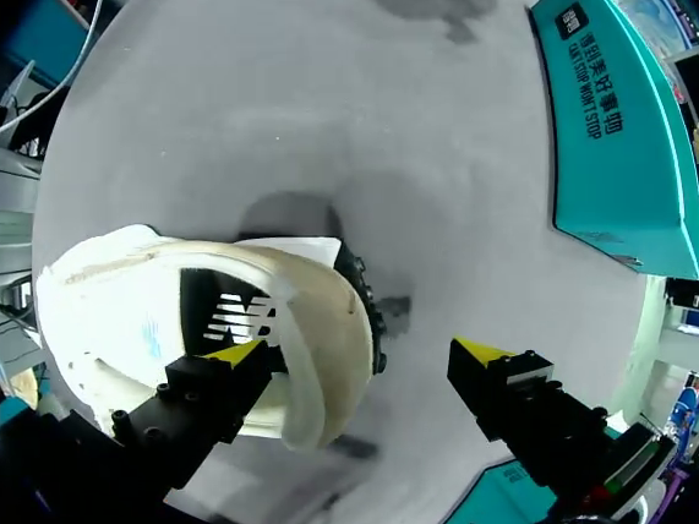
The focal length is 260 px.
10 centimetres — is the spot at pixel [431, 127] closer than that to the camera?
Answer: No
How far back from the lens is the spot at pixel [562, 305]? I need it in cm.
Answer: Approximately 19.9 centimetres
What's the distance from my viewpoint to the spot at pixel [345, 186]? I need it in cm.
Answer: Approximately 17.3 centimetres
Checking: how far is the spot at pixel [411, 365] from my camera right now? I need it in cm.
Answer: Approximately 18.6 centimetres
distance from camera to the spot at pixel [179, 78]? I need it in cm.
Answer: Approximately 15.0 centimetres
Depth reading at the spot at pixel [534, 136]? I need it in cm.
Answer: Approximately 18.5 centimetres
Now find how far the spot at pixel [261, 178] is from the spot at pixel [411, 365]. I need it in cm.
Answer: Approximately 17.7 centimetres
